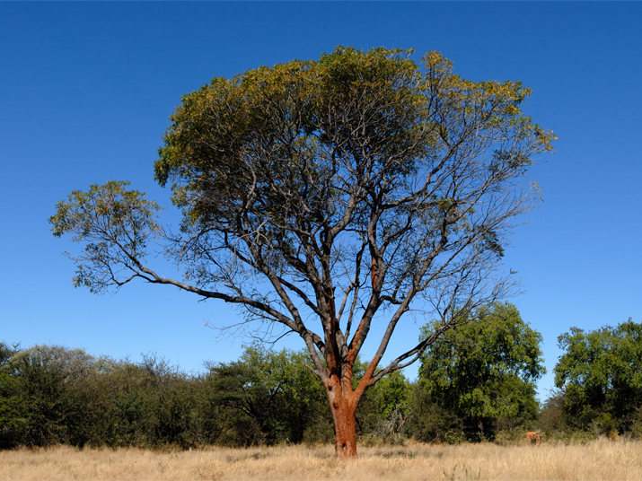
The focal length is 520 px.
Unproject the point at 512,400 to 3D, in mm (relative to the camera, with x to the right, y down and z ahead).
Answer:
(10931, 9151, 29595)

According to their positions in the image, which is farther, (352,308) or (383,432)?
(383,432)

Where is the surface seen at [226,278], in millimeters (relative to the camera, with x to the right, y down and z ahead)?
(-2406, 971, 13253)

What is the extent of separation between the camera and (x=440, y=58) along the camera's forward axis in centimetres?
1257

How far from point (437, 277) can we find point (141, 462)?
972 centimetres

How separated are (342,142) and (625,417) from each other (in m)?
30.3

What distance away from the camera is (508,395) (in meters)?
28.7

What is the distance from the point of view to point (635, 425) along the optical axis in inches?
1236

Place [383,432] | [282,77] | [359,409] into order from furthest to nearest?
[359,409], [383,432], [282,77]

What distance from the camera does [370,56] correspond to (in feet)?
40.2

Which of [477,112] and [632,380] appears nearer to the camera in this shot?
[477,112]

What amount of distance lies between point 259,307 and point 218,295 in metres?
1.09

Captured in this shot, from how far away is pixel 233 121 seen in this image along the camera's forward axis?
499 inches

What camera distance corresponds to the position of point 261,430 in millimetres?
30018

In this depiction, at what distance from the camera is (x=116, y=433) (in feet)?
88.6

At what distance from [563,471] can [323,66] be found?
32.5ft

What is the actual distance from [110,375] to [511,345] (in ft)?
86.9

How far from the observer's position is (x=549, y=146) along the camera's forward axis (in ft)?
40.9

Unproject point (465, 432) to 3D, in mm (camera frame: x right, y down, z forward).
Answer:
(8956, 11920, 32089)

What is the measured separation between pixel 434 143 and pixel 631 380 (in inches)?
1045

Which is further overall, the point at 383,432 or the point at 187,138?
the point at 383,432

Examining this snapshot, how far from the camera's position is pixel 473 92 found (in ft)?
41.1

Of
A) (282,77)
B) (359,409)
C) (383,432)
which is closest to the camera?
(282,77)
